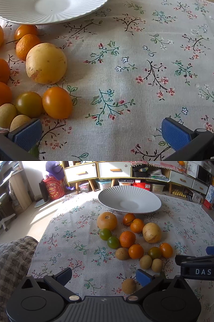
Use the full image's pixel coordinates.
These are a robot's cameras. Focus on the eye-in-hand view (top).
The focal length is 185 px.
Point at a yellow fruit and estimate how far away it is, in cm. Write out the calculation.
Location: (45, 64)
Edge pixels: (46, 42), (46, 84)
Size in pixels = 84 − 42 = 42 px
Actual size ≈ 4.9 cm
Distance = focal length × actual size ÷ size in pixels = 185 × 4.9 ÷ 42 = 21.6 cm
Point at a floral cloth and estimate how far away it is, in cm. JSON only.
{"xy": [177, 62], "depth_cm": 25.2}
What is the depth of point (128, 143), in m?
0.180
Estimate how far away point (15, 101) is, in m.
0.201
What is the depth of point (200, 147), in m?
0.068
